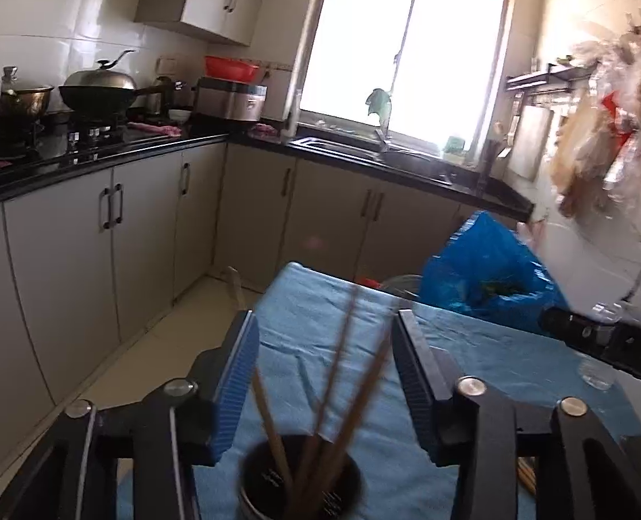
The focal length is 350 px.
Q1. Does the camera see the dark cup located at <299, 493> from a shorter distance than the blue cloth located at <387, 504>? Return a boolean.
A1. True

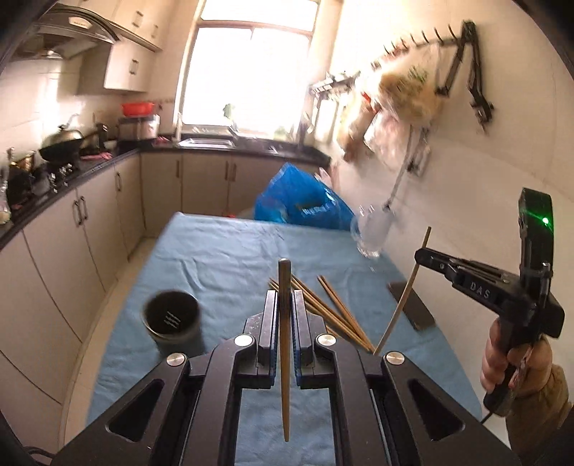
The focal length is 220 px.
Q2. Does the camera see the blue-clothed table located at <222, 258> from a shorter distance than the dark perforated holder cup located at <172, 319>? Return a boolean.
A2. False

